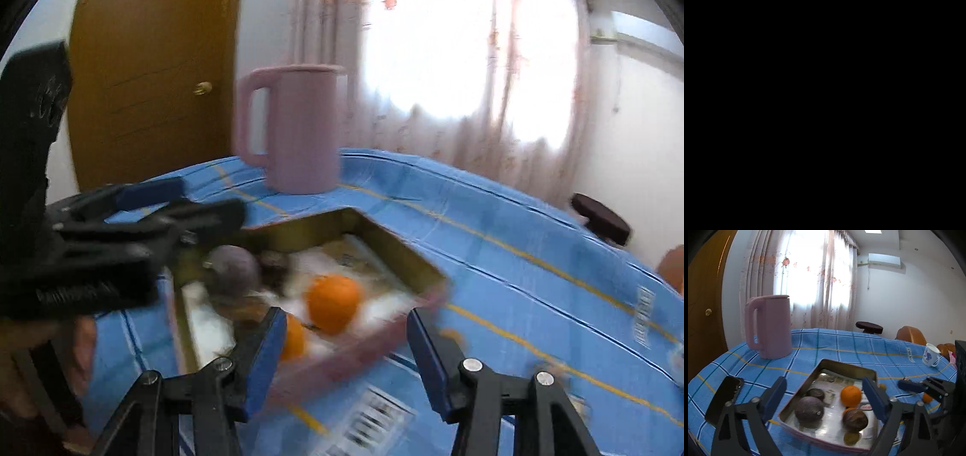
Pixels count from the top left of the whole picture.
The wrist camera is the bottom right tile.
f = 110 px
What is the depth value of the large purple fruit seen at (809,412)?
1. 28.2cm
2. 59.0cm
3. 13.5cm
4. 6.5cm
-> 3.
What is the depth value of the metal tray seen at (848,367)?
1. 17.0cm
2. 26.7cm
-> 2.
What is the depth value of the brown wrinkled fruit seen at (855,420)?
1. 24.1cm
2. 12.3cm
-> 2.
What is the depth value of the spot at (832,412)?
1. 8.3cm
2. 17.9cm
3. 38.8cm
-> 2.
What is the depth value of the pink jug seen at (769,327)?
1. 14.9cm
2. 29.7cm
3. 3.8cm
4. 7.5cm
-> 2.
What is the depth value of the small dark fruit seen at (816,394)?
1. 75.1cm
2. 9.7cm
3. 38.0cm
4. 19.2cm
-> 4.
